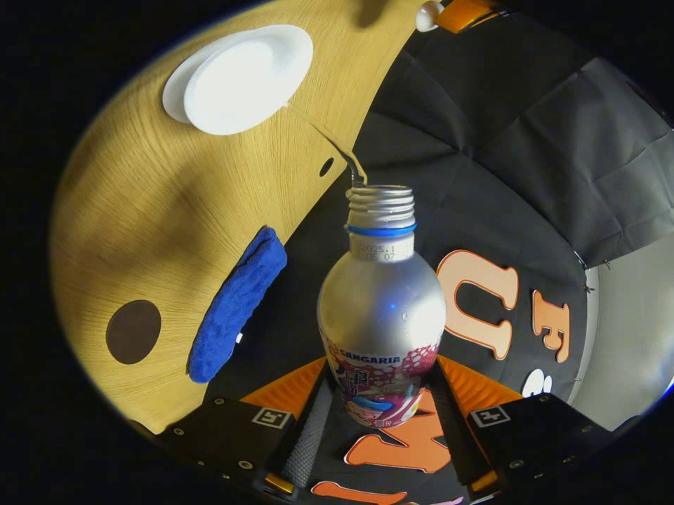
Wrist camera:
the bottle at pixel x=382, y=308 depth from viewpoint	3.2 inches
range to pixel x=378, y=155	21.2 inches
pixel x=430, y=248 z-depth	18.0 inches
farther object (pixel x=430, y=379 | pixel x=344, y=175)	Pixel x=344, y=175
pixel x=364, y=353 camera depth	3.3 inches
